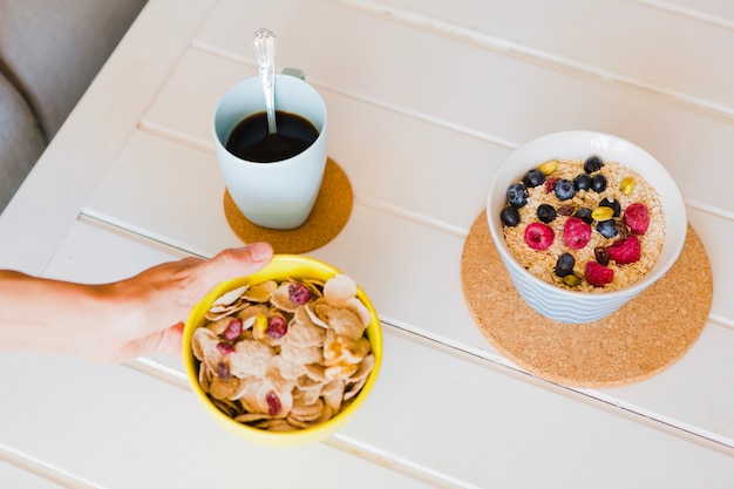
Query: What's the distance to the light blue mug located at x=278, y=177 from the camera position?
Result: 828 millimeters
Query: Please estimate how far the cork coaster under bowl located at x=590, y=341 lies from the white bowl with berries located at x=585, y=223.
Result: 95 millimeters
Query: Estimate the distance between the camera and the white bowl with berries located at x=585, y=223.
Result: 814 millimeters
